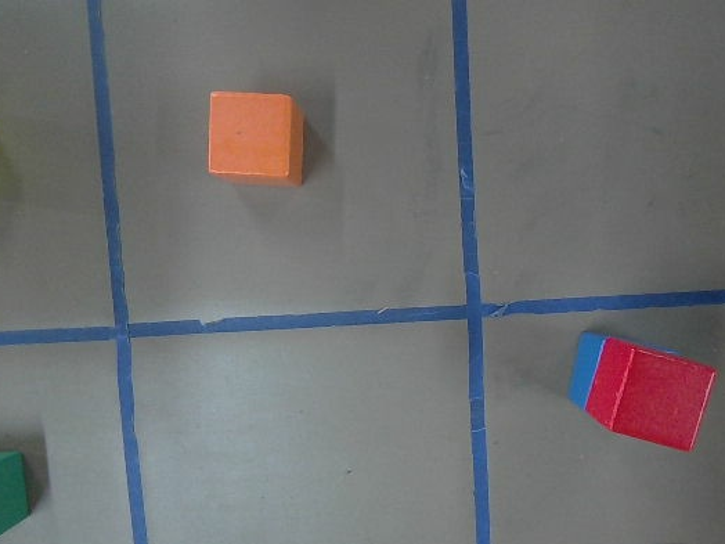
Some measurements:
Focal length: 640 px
The red block measures 63mm across.
In camera coordinates, the red block has a depth of 357mm.
